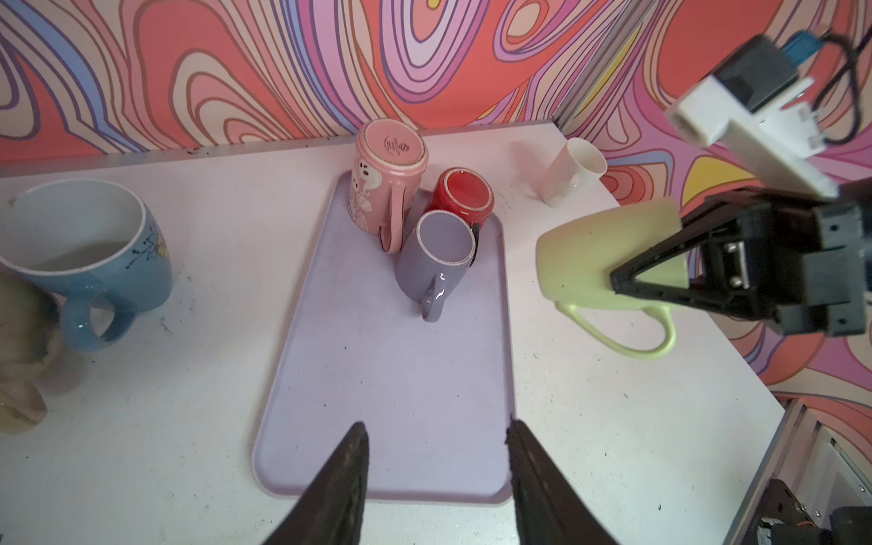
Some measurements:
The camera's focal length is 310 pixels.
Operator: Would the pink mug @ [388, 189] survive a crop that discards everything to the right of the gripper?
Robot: Yes
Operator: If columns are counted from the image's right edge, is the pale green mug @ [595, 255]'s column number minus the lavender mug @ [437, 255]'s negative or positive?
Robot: Negative
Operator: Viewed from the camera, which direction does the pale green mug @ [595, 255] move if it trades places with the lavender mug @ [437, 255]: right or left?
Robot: Left
